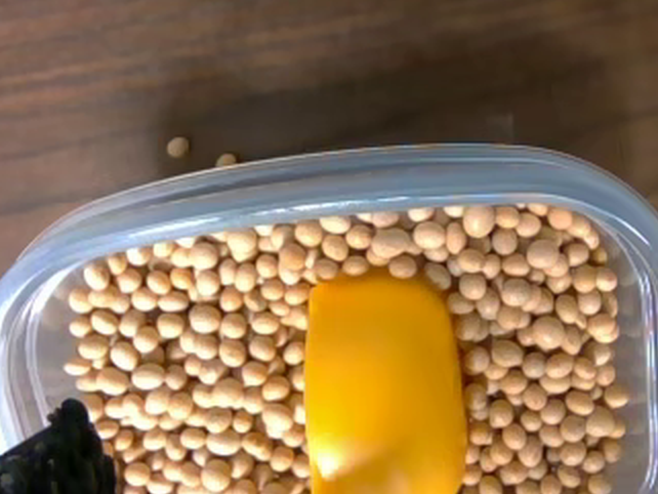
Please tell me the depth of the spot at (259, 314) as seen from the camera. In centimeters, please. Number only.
16.7
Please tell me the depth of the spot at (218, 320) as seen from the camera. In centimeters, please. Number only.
16.9
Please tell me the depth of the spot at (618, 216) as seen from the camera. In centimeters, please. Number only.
13.2
